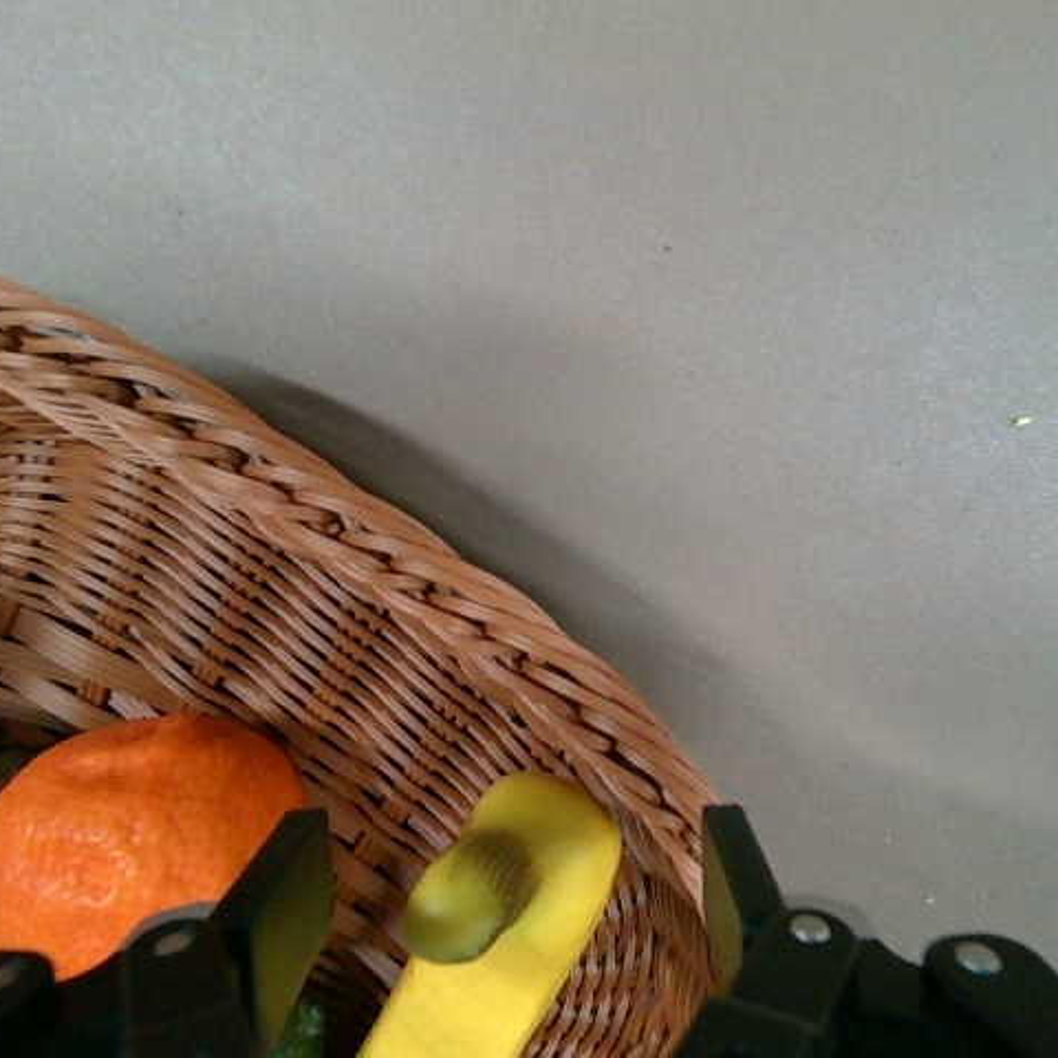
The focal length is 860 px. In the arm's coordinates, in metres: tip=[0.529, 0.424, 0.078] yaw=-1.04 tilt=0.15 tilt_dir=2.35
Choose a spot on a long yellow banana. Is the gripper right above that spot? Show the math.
Long yellow banana: at (505, 909)
Where the gripper would land: (515, 843)
Error right in the image ≈ 0.005 m
Error up in the image ≈ 0.004 m
Image right, in the arm's axes = (cos(yaw), sin(yaw)) = (cos(-1.04), sin(-1.04)) = (0.506, -0.862)
Image up, in the arm's axes = (-sin(yaw), cos(yaw)) = (0.862, 0.506)
Move = error right × image right + error up × image up = 0.005 × (0.506, -0.862) + 0.004 × (0.862, 0.506) = (0.006, -0.002) m
Target = tip + move = (0.529, 0.424) + (0.006, -0.002) = (0.535, 0.422) m
Length of the move = √(0.006² + (-0.002)²) = 0.006 m
Lined up (within 0.02 m)? 0.006 < 0.02, so yes
